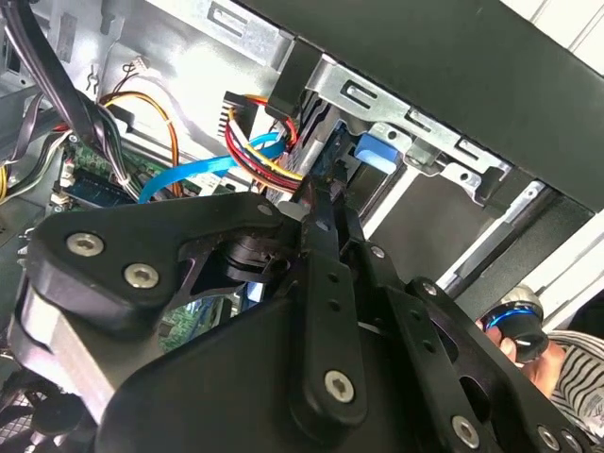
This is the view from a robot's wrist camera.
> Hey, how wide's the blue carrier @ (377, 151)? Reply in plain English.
Maybe 1.0 centimetres.
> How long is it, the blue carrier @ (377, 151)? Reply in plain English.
1.7 centimetres or so.
